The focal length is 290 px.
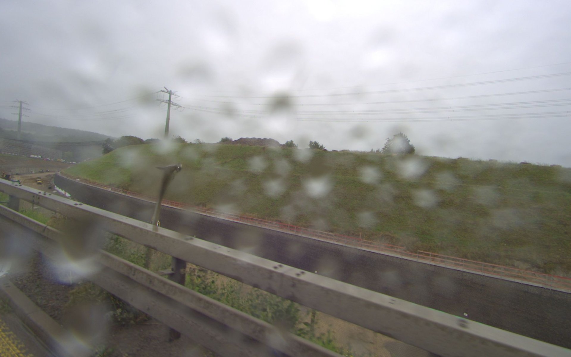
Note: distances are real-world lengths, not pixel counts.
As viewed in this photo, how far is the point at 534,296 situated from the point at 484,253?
6.67 m

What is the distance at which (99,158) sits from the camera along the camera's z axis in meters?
2.74

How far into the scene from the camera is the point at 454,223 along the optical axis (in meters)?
42.1

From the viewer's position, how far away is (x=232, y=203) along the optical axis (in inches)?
134

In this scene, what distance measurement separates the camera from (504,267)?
34.8 meters

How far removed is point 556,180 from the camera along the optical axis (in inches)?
1843

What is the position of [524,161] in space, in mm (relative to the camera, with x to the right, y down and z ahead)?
(42977, -4290, 53118)

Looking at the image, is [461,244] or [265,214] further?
[265,214]

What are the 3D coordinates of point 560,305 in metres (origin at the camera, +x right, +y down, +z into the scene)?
(27.46, 11.46, 29.41)

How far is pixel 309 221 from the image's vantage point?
51.1m

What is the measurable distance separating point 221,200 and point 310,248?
43647mm

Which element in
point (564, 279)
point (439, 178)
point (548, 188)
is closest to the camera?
point (564, 279)

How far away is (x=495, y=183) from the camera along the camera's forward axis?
4988cm

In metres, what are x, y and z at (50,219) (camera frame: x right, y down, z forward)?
(-5.28, 0.71, 6.56)

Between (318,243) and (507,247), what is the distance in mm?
24279

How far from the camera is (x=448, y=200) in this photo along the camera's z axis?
4678 cm

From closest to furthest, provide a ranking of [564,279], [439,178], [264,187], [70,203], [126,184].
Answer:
1. [126,184]
2. [70,203]
3. [564,279]
4. [439,178]
5. [264,187]

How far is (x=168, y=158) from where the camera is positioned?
10.5 ft

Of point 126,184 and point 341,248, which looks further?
point 341,248

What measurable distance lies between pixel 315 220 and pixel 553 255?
31.2 m

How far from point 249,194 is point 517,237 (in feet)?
156

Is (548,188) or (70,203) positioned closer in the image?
(70,203)

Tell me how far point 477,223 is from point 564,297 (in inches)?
511
